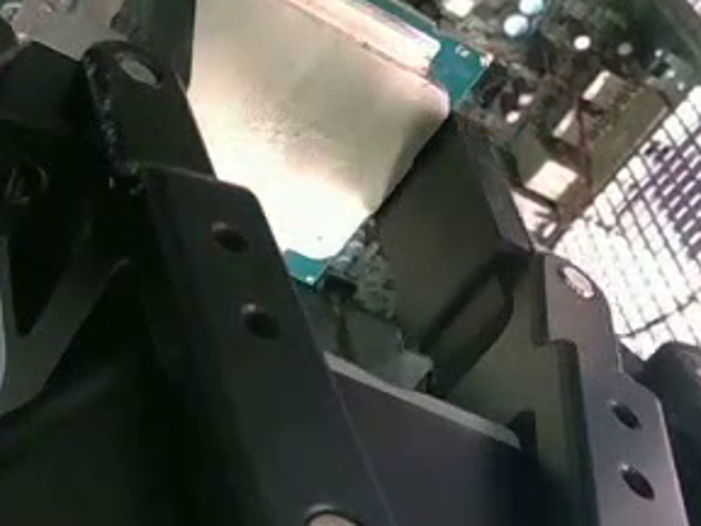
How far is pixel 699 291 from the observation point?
28.8cm

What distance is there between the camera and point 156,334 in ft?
0.260

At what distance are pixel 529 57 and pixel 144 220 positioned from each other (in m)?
0.293

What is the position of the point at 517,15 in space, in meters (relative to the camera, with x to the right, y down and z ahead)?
(0.059, -0.087, 0.339)

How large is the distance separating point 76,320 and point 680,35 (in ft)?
0.947

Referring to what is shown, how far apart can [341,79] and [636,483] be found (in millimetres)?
72

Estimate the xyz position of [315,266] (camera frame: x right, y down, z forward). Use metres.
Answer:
(-0.006, 0.000, 0.164)

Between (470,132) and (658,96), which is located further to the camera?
(658,96)

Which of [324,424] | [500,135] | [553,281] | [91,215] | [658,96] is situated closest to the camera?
[324,424]

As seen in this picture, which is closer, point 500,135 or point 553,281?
point 553,281

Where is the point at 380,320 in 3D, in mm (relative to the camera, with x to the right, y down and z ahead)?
(13, 24, 439)

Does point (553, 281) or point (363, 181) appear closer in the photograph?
point (553, 281)

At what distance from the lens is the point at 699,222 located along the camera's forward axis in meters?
0.303

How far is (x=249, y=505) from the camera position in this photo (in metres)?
0.064

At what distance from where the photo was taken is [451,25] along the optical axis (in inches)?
12.97

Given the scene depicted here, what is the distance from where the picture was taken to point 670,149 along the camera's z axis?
1.076 feet

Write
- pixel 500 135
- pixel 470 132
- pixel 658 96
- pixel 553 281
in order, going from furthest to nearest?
1. pixel 500 135
2. pixel 658 96
3. pixel 470 132
4. pixel 553 281

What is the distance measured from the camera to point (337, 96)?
0.469 ft

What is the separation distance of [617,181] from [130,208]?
0.933ft

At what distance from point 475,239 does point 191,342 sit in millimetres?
68

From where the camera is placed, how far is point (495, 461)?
9.4 cm

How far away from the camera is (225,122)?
143mm

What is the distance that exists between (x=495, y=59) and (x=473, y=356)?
0.253 meters
